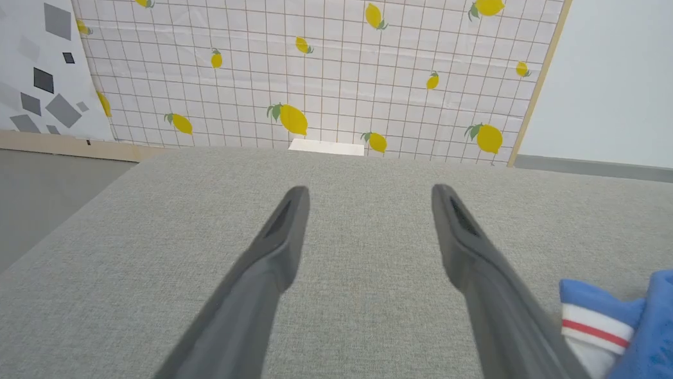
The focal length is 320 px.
<question>Find the distance between the spot at (50, 91) and the camera. (Unit: millimeters)</question>
<answer>912 mm</answer>
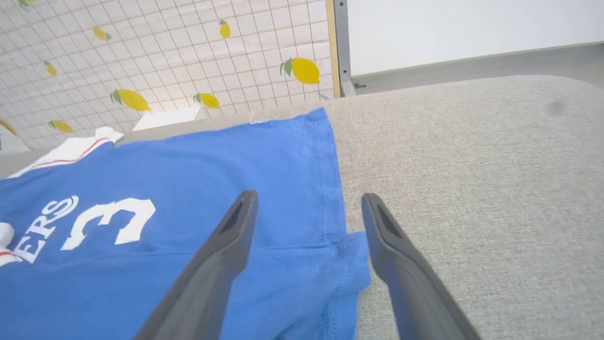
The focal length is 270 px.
<question>Find the distance between the spot at (44, 198) and the camera. (Unit: millimeters)</question>
<answer>271 mm</answer>
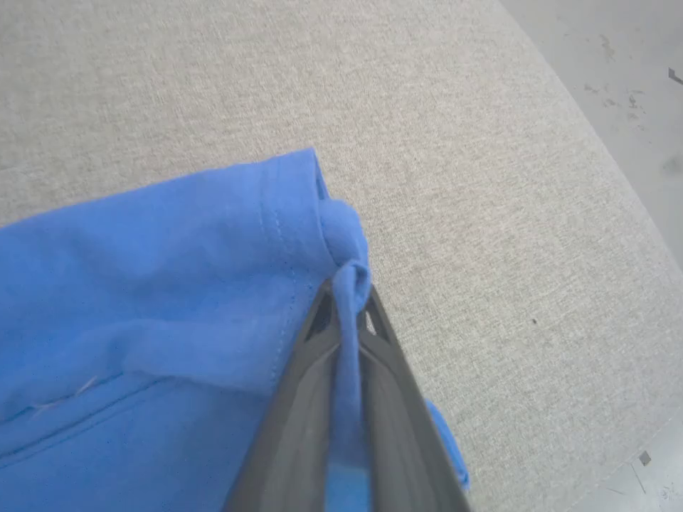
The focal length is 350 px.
<question>Find the distance between the spot at (107, 122) and the camera. (Unit: millimeters)</question>
<answer>144 mm</answer>
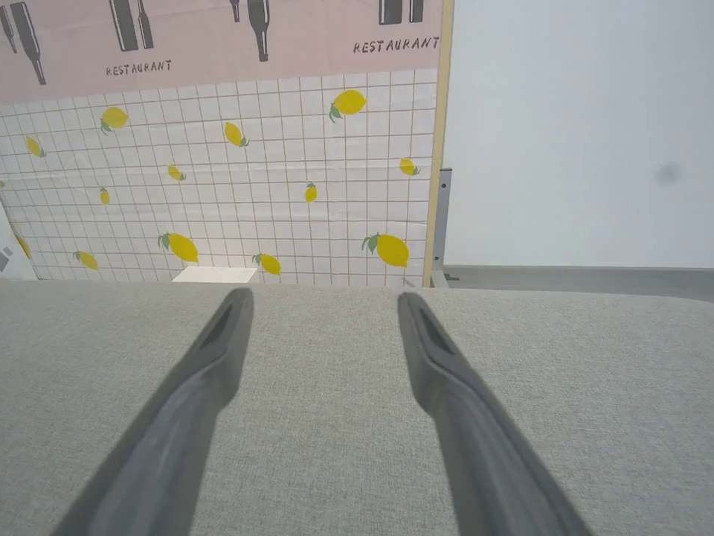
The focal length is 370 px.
<question>Find the distance between the spot at (587, 441) and the camera. (Unit: millimeters)</question>
<answer>257 mm</answer>
